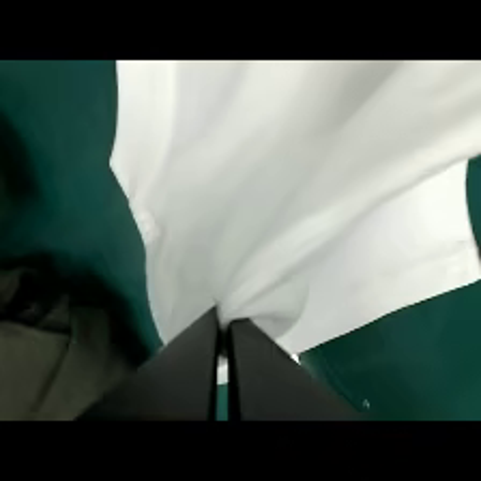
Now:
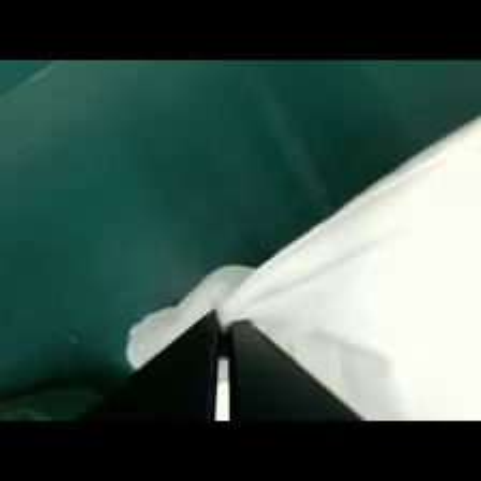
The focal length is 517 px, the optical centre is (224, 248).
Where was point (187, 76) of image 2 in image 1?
out of view
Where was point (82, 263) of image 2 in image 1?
out of view
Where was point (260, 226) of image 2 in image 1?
out of view
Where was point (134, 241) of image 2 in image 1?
out of view
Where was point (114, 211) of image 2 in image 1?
out of view
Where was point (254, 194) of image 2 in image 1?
out of view
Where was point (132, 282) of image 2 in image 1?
out of view
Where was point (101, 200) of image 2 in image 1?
out of view
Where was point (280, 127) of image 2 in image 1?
out of view
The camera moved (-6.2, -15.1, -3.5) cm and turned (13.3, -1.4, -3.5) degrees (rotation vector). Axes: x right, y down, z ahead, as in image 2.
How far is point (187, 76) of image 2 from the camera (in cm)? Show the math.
In image 1: out of view, so can't triangulate
Depth ≈ 39.8 cm
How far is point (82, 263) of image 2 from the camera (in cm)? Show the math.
In image 1: out of view, so can't triangulate
Depth ≈ 39.2 cm
